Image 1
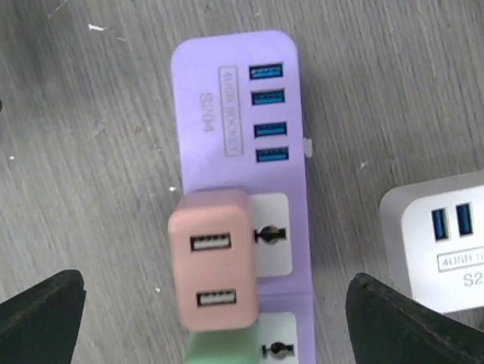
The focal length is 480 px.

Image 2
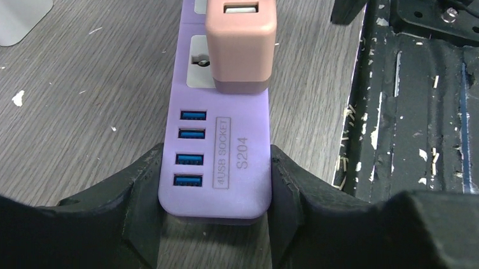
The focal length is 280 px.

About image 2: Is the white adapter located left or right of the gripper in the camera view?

left

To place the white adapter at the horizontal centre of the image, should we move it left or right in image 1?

left

